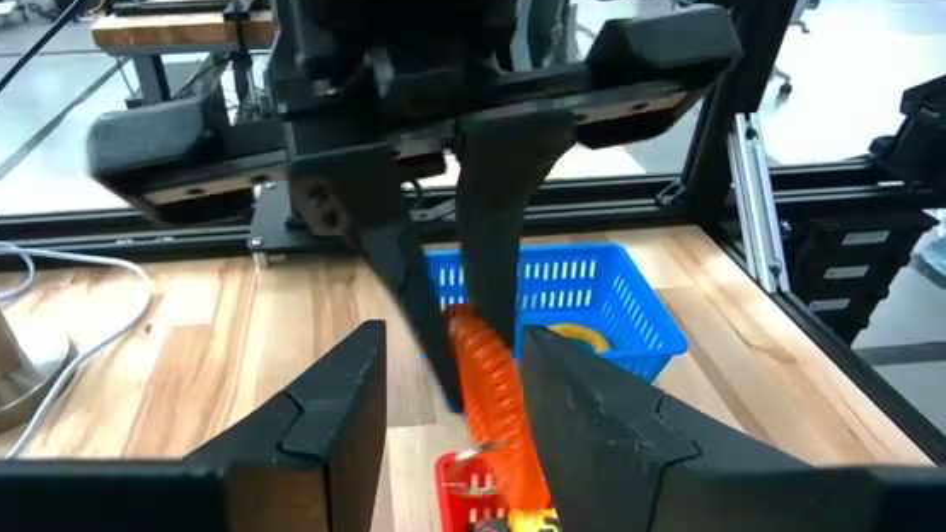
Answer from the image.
**In the gripper's own coordinates, how far up or down is the coil seen at 498,399 from its approach axis? Measure in centimetres. Use signs: + is down.**
2.6

**Should the hand be moved left or right to match up with the coil seen at 498,399?**
right

**At what distance from the camera does the coil seen at 498,399 appear? Measure in centimetres.**
14.0

